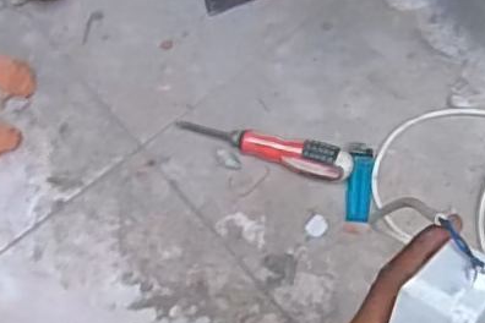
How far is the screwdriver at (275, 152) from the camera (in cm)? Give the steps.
Edges: (177, 124), (352, 169)
True size across the view: about 18.1 cm
Size in pixels = sqrt((352 - 177)^2 + (169 - 124)^2) = 181 px
Focal length: about 730 px
Distance = focal length * true size / size in pixels = 730 * 18.1 / 181 = 73.0 cm
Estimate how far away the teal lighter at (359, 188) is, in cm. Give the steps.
Edges: (361, 144), (357, 223)
True size across the view: about 7.8 cm
Size in pixels = sqrt((361 - 357)^2 + (223 - 144)^2) = 79 px
Distance = focal length * true size / size in pixels = 730 * 7.8 / 79 = 72.1 cm
